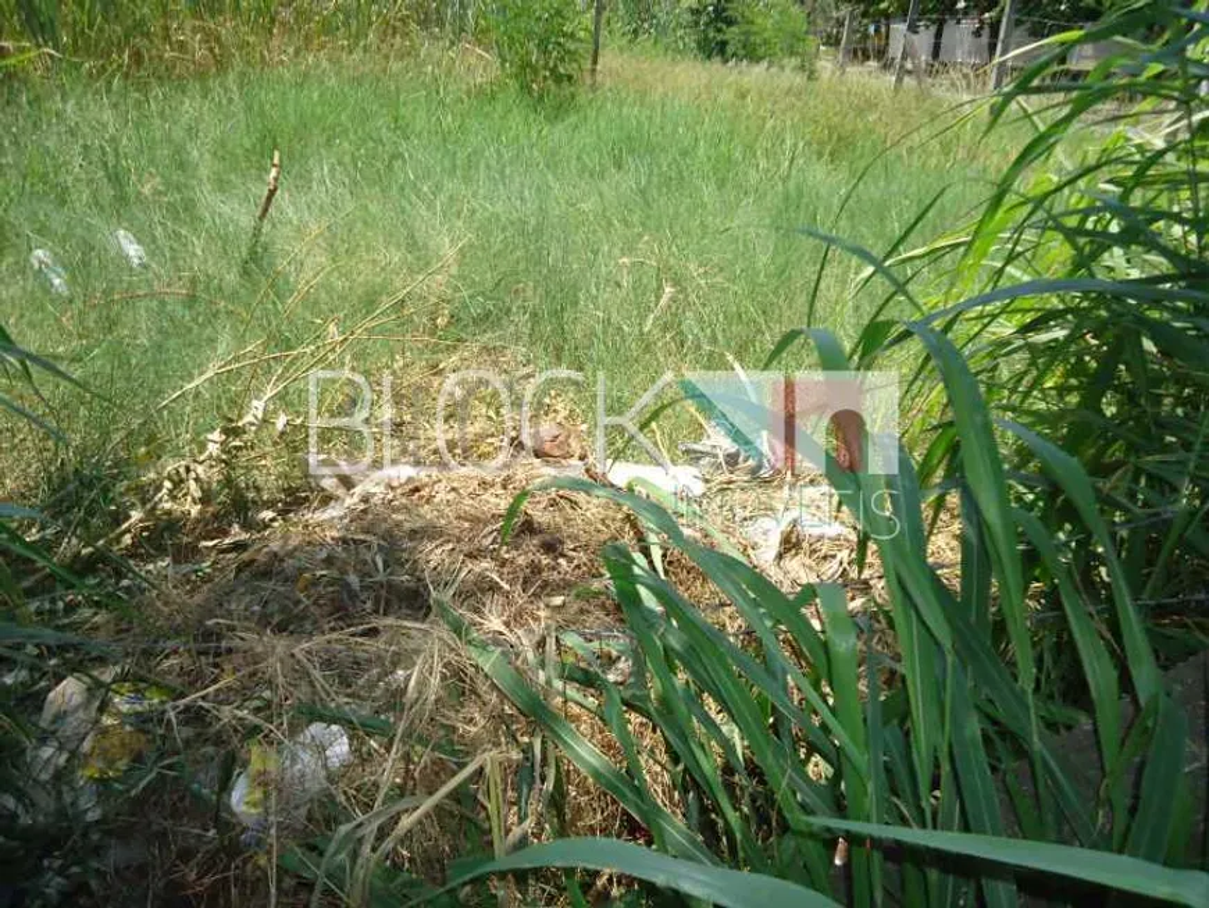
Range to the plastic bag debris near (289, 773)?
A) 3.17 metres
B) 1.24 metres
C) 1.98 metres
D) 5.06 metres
A
